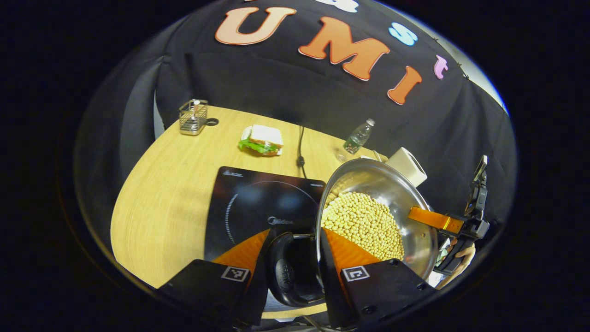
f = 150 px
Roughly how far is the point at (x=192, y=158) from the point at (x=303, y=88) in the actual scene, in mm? Roughly 484 millimeters.
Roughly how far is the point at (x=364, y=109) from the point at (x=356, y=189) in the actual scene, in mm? Roughly 513 millimeters.
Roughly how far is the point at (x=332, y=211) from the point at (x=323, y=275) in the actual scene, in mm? Roughly 123 millimeters.
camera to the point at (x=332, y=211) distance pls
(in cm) Roughly 18.7 centimeters.
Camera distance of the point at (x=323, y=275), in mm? Roughly 69 millimeters.
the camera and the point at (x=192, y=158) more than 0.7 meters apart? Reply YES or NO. NO.
